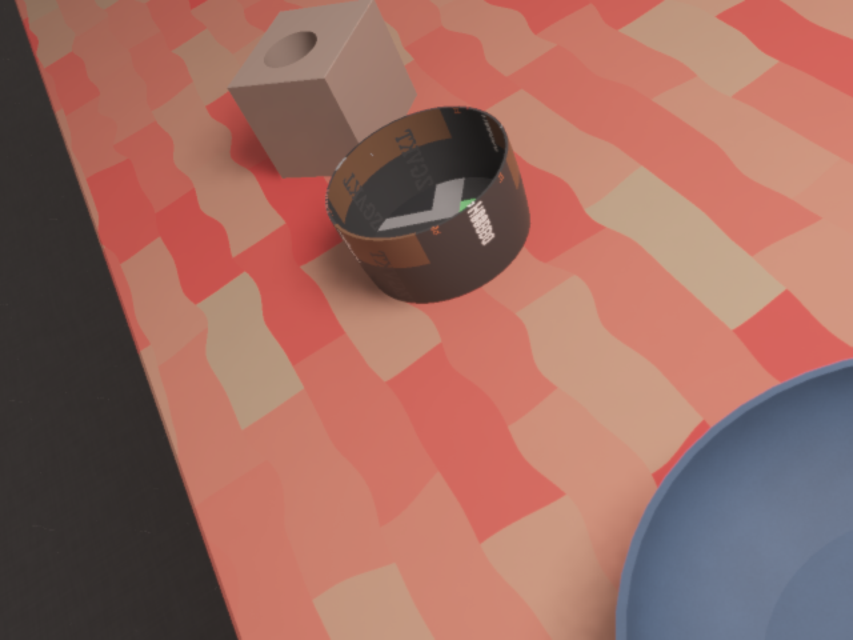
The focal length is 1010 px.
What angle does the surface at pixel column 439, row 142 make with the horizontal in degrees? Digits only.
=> 87
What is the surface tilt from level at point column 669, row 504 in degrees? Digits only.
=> 81
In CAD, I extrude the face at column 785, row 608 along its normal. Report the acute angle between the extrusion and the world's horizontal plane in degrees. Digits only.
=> 90
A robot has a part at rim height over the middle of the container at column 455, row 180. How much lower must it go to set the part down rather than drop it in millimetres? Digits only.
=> 43
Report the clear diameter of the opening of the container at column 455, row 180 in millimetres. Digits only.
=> 88
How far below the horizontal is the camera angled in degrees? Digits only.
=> 43
